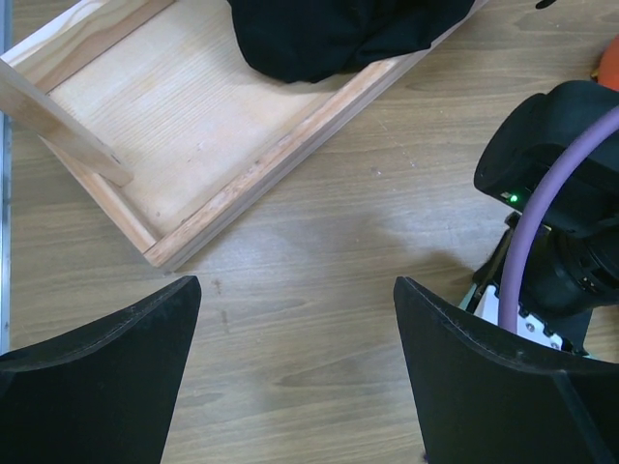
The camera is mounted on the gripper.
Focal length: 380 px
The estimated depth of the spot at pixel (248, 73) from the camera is 39.5cm.
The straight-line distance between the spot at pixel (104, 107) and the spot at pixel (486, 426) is 42.4cm.
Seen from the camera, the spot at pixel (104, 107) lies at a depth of 37.8cm.
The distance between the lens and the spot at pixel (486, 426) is 7.3cm.
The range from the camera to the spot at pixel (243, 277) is 36.7cm.
